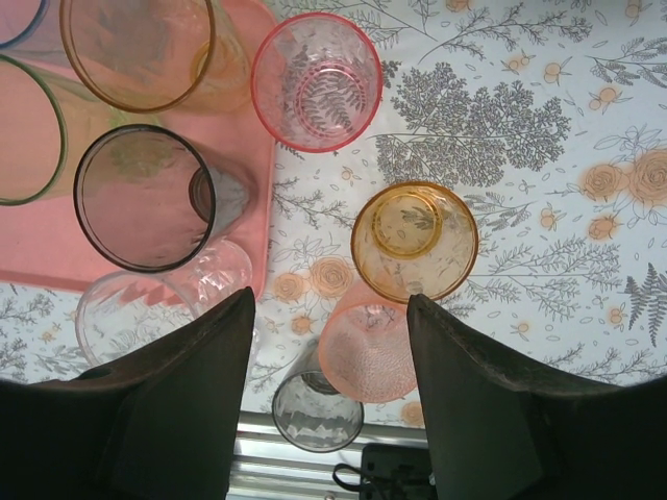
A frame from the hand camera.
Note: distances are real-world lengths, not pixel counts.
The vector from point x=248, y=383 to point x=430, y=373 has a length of 33.2 cm.
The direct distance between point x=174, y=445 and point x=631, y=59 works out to 39.5 cm.
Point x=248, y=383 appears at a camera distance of 40.9 cm.
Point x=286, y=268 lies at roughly 37.9 cm from the camera.
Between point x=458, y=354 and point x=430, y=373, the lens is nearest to point x=458, y=354.
